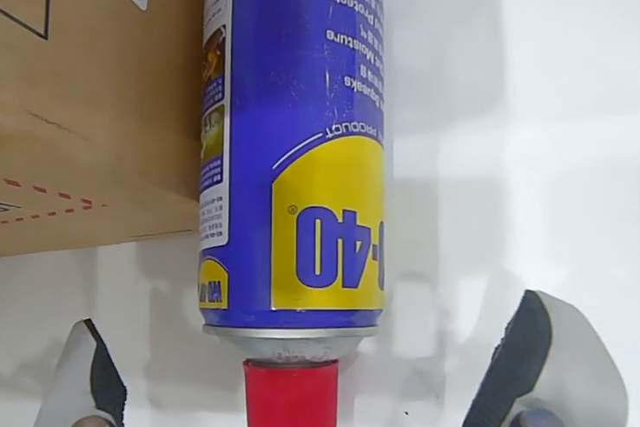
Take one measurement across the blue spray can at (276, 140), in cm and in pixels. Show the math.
True size: about 5.7 cm
Endpoints: (201, 140), (384, 140)
Apparent size = 384 - 201 = 183 px
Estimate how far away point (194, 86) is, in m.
0.142
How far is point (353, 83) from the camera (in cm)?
12.3
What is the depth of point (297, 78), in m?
0.118
